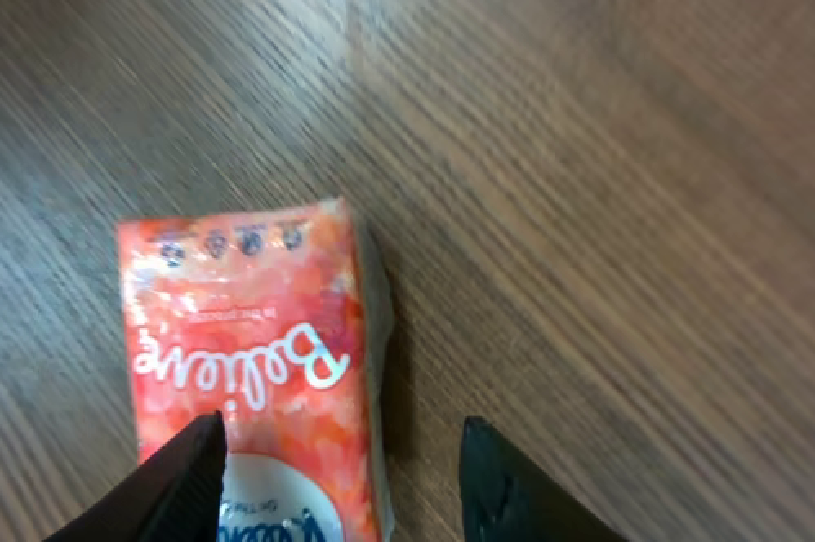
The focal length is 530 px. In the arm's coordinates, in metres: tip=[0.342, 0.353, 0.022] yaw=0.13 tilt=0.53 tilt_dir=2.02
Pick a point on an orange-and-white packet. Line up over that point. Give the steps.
Orange-and-white packet: at (257, 294)
Where the gripper would land: (340, 440)
Error right in the image: about -0.015 m
Error up in the image: about 0.026 m
Image right, in the arm's axes = (cos(yaw), sin(yaw)) = (cos(0.13), sin(0.13)) = (0.992, 0.130)
Image up, in the arm's axes = (-sin(yaw), cos(yaw)) = (-0.130, 0.992)
Move = error right * image right + error up * image up = -0.015 * (0.992, 0.130) + 0.026 * (-0.130, 0.992) = (-0.018, 0.024) m
New position = tip + move = (0.342, 0.353) + (-0.018, 0.024) = (0.324, 0.377) m
Length of the move = sqrt((-0.018)^2 + 0.024^2) = 0.030 m
Already lined up (within 0.02 m)? 0.030 >= 0.02, so no
